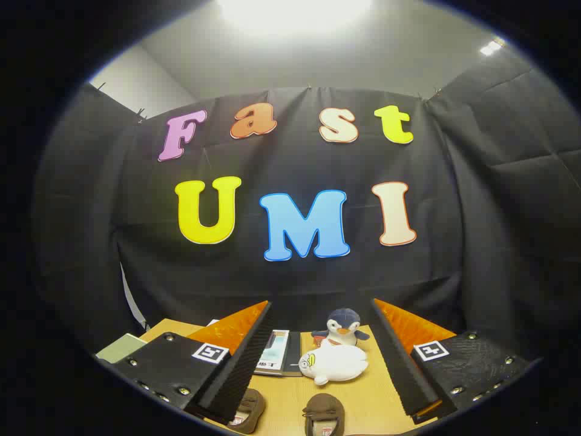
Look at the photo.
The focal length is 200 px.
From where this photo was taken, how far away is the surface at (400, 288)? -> Approximately 64.7 centimetres.
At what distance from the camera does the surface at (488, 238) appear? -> The camera is 46.3 centimetres from the surface at (488, 238).
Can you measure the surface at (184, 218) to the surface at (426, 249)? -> Around 102.7 centimetres, point to point.
